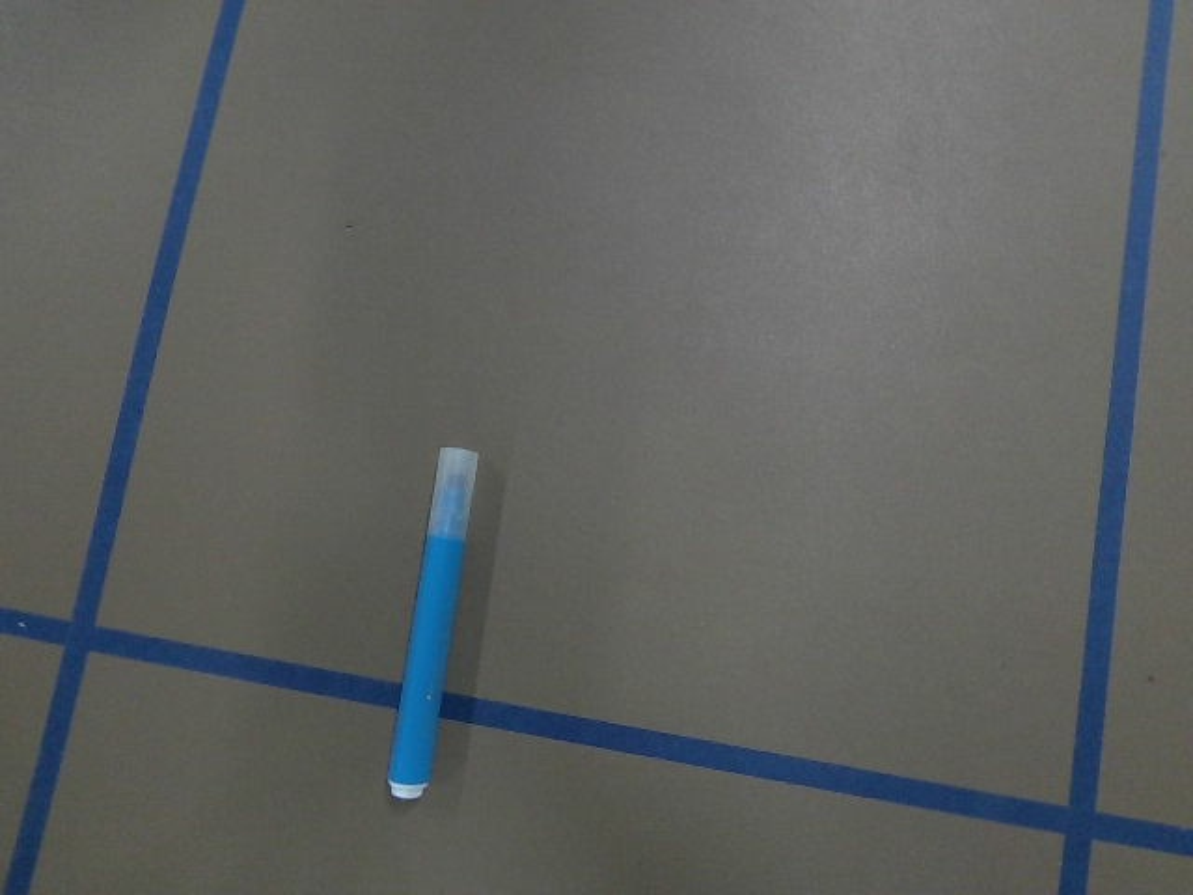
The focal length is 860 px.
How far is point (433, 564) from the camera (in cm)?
33.3
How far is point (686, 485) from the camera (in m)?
0.346
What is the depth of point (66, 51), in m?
0.387
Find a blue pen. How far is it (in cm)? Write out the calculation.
Position in the image: (431, 623)
Edge pixels: (405, 801), (460, 449)
Size in the image = √((460 - 405)² + (801 - 449)²) = 356 px
Physical size ≈ 13.4 cm
Distance from the camera = focal length × physical size / size in the image = 860 × 13.4 / 356 = 32.4 cm
